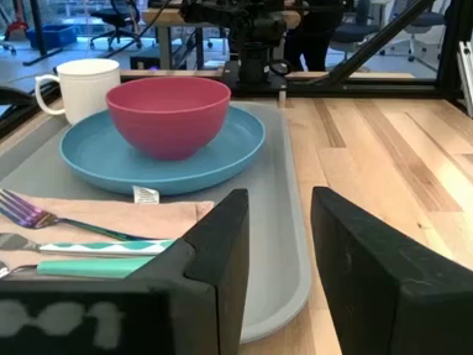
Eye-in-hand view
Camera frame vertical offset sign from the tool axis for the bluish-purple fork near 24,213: down
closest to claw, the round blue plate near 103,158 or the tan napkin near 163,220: the tan napkin
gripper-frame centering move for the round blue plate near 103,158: left 191 mm, then down 141 mm
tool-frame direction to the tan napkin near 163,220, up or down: down
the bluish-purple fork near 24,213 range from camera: 382 mm
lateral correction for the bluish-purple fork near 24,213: left
